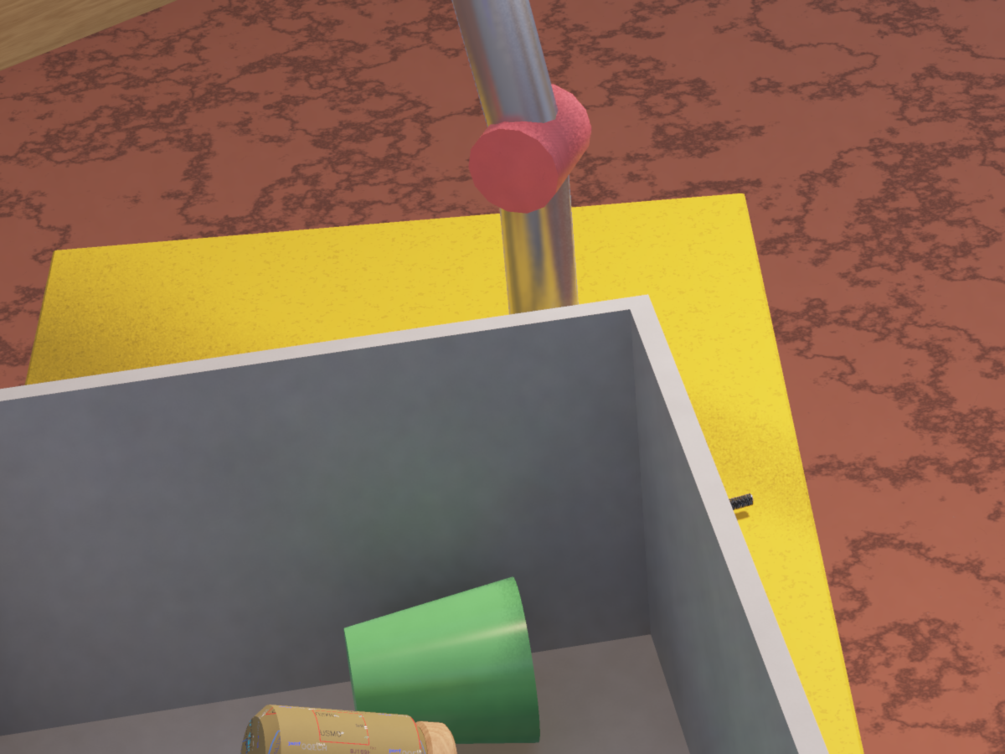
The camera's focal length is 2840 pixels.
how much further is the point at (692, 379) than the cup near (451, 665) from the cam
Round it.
I'd say 0.4 metres.
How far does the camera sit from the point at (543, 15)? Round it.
Its depth is about 4.1 metres.
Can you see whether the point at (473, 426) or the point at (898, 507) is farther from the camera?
The point at (898, 507), I'd say.
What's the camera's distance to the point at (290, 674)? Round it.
It's 1.6 metres away.
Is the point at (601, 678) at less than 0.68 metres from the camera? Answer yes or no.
no
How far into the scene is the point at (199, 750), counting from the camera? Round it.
The depth is 1.6 metres.
